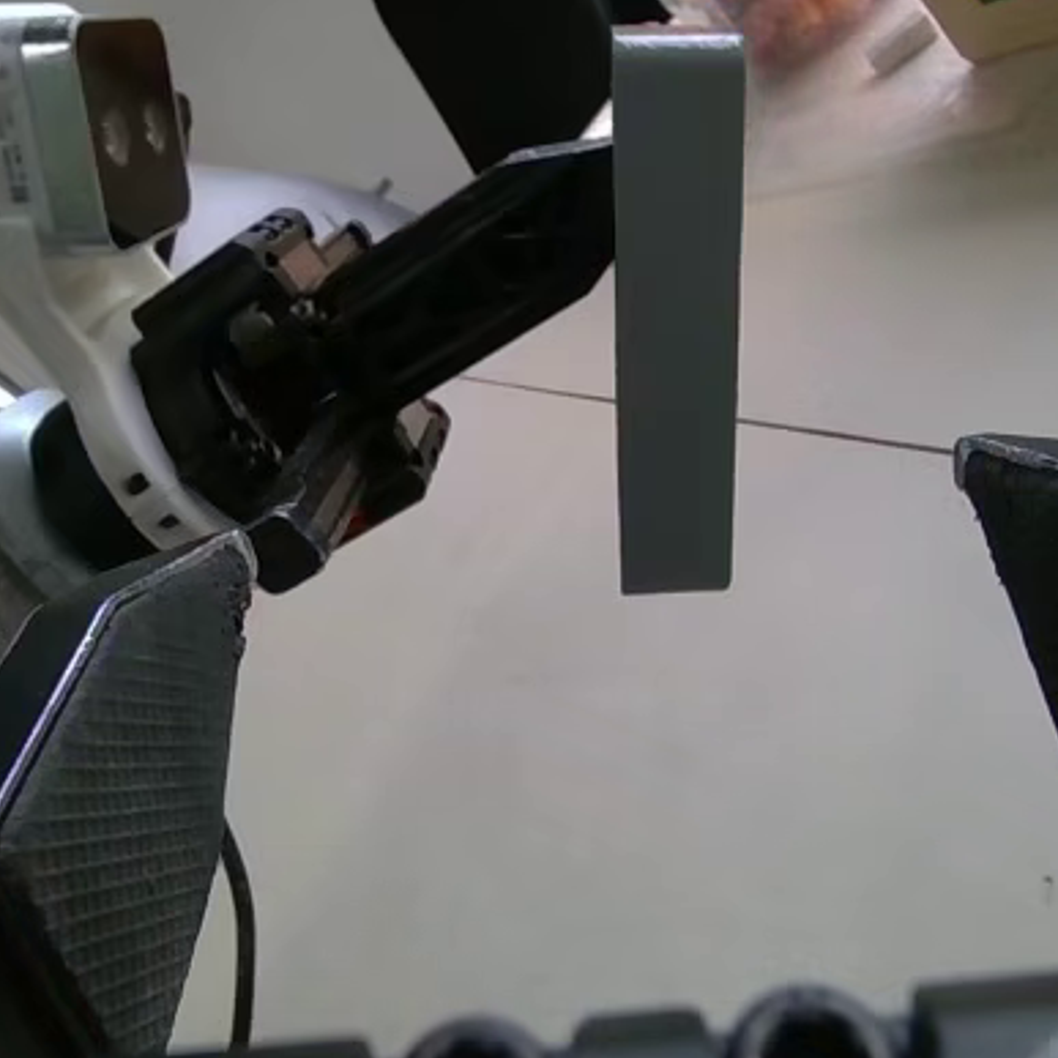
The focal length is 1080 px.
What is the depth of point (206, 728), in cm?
9.1
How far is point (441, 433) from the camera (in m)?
0.225
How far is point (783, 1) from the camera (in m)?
0.561
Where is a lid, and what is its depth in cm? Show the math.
Location: (679, 307)
Opposite edges: (616, 310), (739, 310)
Span in the image = 739 - 616 = 123 px
Physical span ~ 1.5 cm
Distance = focal length * physical span / span in the image = 1080 * 1.5 / 123 = 13.2 cm
